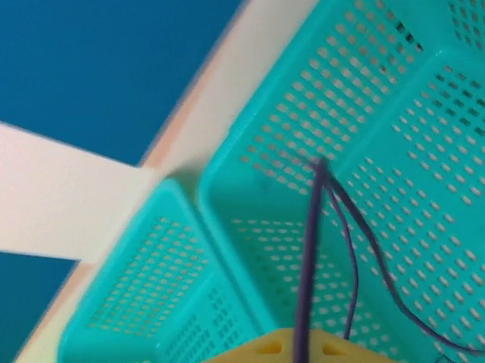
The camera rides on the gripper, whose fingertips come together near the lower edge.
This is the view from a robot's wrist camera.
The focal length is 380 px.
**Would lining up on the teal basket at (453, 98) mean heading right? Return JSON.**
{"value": true}

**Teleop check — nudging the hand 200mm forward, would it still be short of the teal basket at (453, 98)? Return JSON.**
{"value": true}

